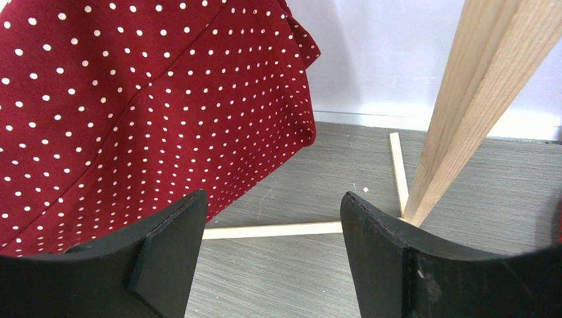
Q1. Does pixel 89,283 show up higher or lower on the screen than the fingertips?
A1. lower

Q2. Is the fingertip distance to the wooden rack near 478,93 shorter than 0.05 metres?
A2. no

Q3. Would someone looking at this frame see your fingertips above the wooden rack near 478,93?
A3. no

